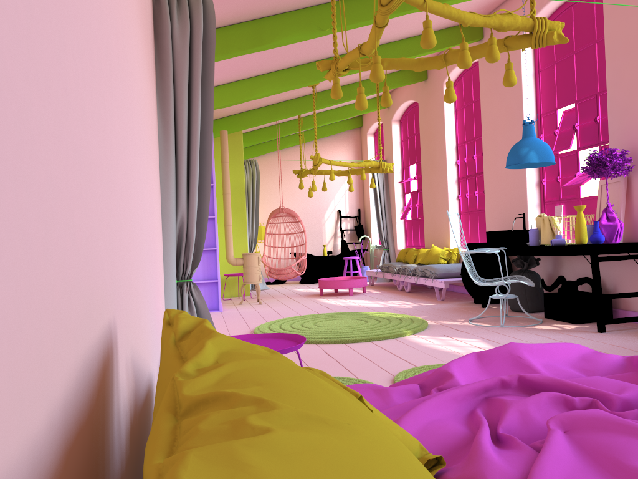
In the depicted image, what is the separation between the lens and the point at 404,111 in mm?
11794

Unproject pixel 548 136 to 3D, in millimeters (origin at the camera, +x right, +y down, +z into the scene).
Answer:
(2962, -1413, 7129)

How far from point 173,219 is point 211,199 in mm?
4908

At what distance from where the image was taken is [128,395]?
1.52 meters

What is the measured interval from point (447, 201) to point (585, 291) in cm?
377

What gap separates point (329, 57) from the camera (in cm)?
766

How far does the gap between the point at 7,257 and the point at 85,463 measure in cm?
50

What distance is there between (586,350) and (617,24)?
4.48 m

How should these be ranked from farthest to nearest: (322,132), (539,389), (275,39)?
1. (322,132)
2. (275,39)
3. (539,389)

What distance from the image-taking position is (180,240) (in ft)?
11.7

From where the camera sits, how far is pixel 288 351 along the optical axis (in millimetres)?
2724

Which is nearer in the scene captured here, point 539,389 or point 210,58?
point 539,389

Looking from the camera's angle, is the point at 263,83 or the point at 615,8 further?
the point at 263,83

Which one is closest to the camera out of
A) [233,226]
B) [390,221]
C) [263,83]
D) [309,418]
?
[309,418]

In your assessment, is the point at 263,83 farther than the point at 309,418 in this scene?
Yes

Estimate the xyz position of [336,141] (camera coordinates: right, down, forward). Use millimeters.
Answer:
(454, -2670, 14118)

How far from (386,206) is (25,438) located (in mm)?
11913

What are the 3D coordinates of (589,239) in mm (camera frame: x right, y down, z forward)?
(2590, -58, 5286)

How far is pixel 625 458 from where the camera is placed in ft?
4.53

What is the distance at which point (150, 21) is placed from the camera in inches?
130

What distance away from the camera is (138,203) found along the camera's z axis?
2.04 m

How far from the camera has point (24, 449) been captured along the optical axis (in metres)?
0.63

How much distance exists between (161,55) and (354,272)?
884cm
